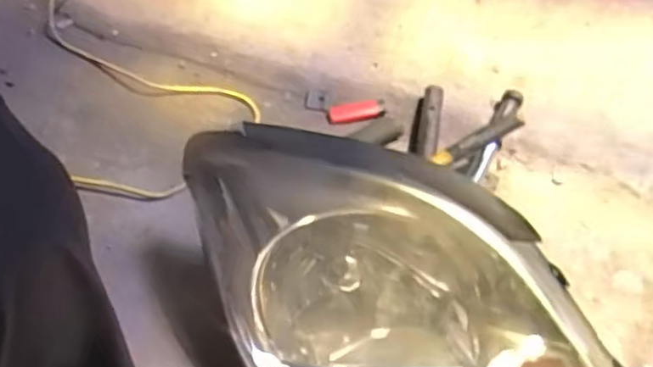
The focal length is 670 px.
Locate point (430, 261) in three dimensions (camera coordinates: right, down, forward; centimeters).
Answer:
(8.7, 6.8, 59.6)

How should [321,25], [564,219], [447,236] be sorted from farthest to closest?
[321,25] → [564,219] → [447,236]

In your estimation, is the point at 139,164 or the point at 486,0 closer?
the point at 139,164

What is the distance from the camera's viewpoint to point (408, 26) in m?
0.997

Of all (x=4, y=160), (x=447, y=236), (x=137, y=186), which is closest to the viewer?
(x=4, y=160)

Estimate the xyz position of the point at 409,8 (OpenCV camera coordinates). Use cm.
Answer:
(11.9, -26.1, 101.7)

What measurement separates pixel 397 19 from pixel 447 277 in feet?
1.692

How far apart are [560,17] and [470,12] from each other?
5.20 inches

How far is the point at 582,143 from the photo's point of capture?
0.938 metres

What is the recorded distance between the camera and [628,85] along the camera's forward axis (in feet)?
3.205

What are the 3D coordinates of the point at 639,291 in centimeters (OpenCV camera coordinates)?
(35.7, 12.4, 82.2)

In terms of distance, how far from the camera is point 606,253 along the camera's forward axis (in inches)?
33.19

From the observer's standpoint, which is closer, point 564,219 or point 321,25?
point 564,219

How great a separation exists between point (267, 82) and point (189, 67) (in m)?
0.114

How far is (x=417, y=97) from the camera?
3.124 feet

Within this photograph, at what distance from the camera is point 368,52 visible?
982mm

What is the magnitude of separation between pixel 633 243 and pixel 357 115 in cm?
37.3

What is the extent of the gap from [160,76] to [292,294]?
0.432 metres

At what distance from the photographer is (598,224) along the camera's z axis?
2.884 feet

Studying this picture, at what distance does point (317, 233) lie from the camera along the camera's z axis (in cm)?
64.7

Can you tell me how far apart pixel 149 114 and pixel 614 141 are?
2.034 feet

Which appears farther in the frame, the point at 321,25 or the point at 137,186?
the point at 321,25

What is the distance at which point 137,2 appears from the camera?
99.1 cm
